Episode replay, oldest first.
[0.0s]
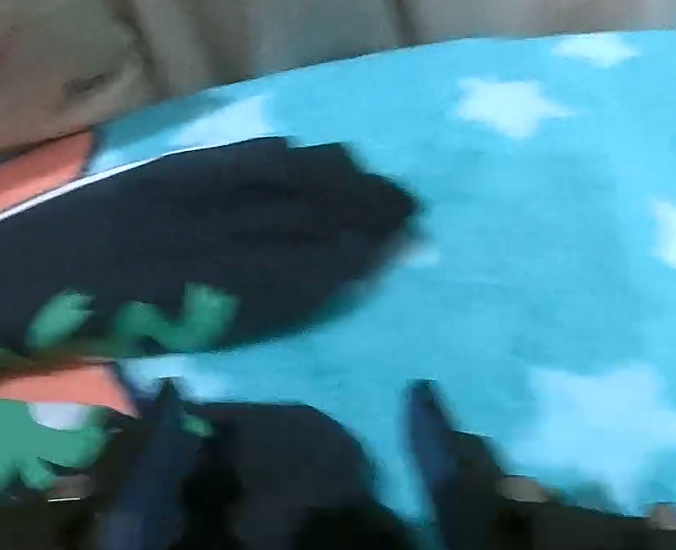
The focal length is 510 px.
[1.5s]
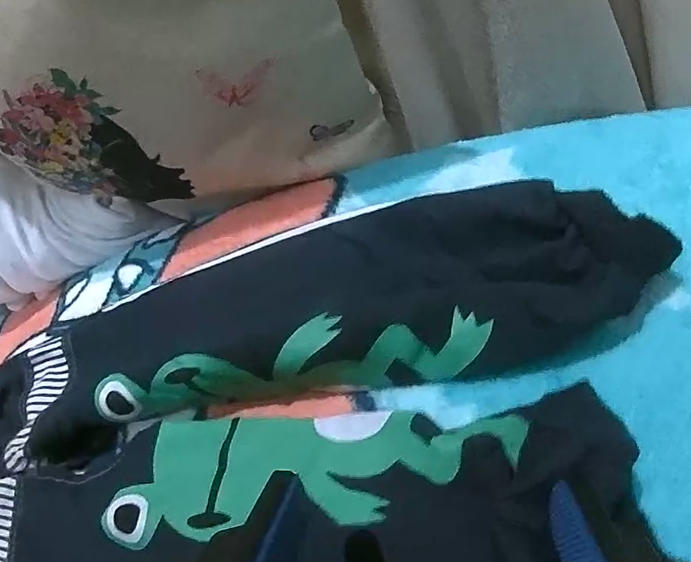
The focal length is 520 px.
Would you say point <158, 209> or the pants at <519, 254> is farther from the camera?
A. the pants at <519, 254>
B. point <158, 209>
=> B
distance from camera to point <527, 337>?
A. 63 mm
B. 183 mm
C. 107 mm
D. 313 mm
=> B
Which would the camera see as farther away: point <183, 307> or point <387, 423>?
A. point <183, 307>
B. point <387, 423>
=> A
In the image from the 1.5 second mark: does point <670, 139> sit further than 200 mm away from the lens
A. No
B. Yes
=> B
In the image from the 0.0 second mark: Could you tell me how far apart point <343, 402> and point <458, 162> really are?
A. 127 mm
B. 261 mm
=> A
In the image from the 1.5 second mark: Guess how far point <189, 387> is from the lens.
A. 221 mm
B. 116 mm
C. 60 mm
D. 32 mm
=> A
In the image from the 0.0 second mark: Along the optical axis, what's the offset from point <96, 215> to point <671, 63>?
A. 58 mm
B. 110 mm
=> A
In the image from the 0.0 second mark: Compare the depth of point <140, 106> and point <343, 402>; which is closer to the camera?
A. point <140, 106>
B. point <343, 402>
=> B
